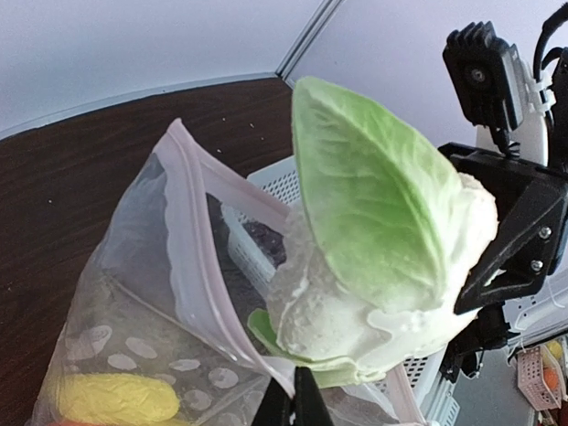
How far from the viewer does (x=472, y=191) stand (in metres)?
0.096

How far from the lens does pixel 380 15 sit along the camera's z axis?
0.583 metres

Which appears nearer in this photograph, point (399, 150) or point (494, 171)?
point (399, 150)

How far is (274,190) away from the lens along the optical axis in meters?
0.409

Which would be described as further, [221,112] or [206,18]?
[221,112]

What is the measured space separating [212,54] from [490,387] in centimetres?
96.5

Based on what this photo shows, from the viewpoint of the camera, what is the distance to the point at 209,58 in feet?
1.833

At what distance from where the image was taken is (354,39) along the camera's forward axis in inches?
25.38

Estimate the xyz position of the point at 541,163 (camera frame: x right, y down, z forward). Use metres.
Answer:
(0.165, -0.033, 0.148)

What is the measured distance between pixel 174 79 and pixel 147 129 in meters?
0.155

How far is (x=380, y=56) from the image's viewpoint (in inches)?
24.68

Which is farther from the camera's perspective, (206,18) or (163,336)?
(206,18)

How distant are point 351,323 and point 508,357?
2.868ft

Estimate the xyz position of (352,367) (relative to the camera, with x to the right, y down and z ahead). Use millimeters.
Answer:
(26, 59, 106)

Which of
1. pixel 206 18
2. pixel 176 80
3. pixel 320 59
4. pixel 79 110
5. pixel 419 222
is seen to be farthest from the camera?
pixel 320 59

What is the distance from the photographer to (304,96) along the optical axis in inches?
3.69

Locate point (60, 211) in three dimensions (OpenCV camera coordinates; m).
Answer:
(-0.279, -0.003, 0.315)

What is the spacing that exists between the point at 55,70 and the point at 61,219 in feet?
0.723

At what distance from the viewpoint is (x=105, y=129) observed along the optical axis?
1.343 ft

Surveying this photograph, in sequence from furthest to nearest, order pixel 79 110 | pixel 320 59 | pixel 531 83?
pixel 320 59 → pixel 79 110 → pixel 531 83

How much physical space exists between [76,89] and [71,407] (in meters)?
0.437

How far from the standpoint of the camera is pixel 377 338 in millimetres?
100

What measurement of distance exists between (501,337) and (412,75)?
572mm
